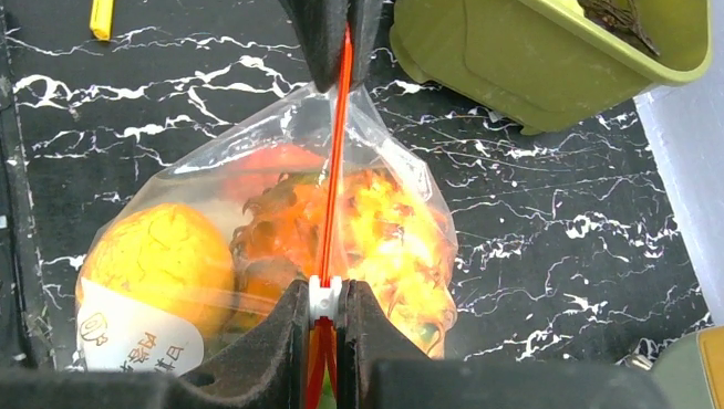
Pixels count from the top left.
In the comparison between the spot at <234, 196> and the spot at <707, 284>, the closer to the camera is the spot at <234, 196>.
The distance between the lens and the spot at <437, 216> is 18.8 cm.
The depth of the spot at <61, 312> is 32.3 cm.
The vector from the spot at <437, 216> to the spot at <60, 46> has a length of 34.8 cm.
